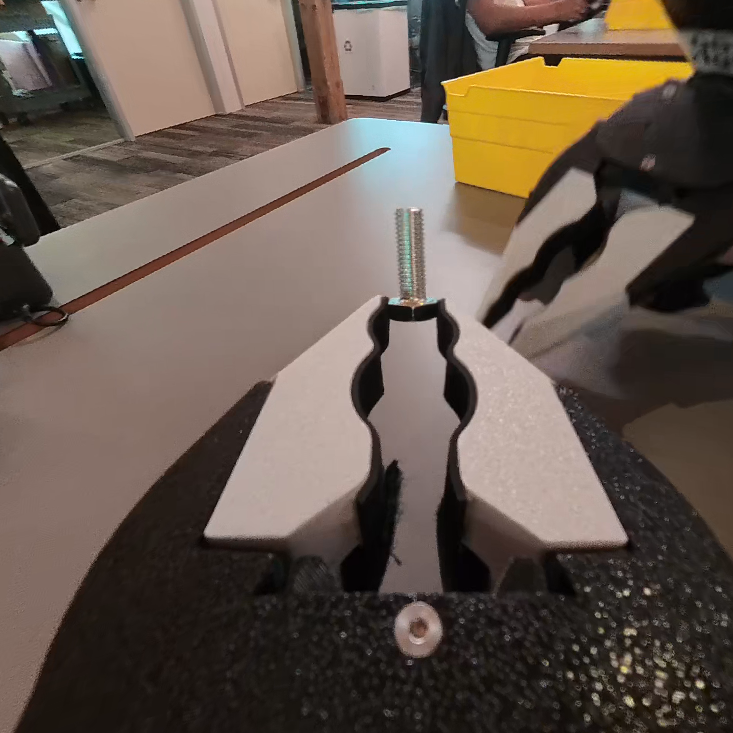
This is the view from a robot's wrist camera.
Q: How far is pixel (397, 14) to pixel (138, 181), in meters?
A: That's roughly 2.965 m.
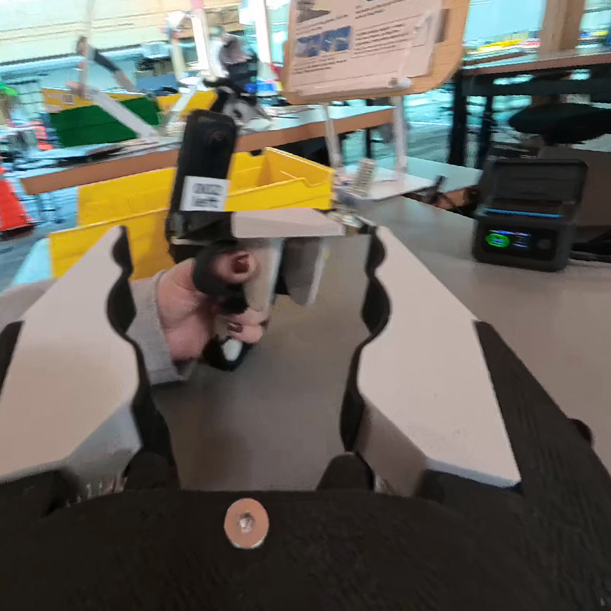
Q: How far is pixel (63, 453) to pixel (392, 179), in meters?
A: That's roughly 0.689 m.
